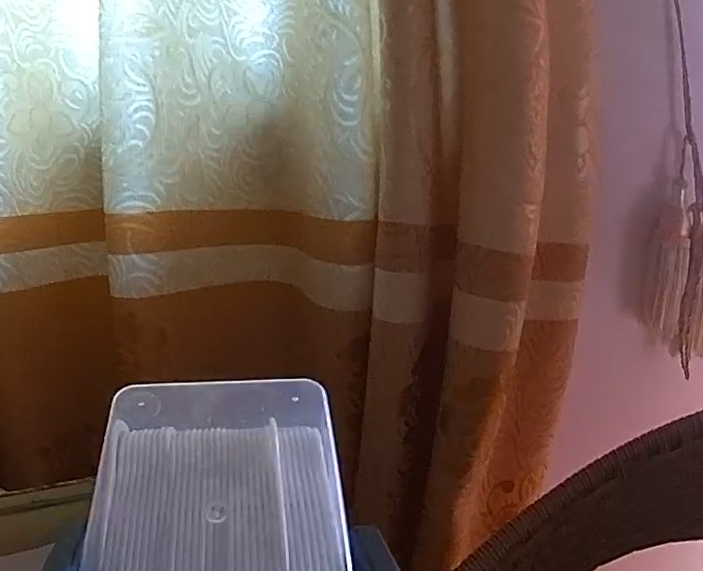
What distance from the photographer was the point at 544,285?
0.467 meters

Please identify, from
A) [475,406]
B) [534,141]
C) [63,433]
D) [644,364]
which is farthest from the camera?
[644,364]

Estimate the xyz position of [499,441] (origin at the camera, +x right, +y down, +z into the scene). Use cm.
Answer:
(13.5, 13.1, 48.5)

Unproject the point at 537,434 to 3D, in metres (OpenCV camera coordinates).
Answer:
(0.178, 0.129, 0.503)

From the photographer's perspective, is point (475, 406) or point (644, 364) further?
point (644, 364)

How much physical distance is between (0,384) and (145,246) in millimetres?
197

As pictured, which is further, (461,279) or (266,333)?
(266,333)

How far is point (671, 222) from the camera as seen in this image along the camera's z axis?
521mm

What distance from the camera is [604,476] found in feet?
1.273

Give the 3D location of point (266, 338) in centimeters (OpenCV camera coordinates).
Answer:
(-7.5, 4.7, 50.0)

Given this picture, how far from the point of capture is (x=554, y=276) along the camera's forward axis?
0.469 metres

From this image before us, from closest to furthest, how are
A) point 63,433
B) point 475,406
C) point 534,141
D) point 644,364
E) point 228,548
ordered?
1. point 228,548
2. point 534,141
3. point 475,406
4. point 63,433
5. point 644,364

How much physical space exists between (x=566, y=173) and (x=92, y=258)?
1.388 feet

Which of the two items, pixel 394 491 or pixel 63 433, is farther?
pixel 63 433

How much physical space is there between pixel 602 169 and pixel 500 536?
35.9 cm

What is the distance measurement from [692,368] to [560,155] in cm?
29.6

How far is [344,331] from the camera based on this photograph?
427 millimetres

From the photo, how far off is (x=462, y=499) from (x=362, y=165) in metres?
0.253

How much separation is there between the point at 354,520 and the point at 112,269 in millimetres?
277

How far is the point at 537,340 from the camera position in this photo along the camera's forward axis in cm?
47.6

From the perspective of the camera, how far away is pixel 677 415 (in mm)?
561

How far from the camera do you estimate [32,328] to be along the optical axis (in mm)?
447

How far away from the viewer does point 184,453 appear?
0.115 m
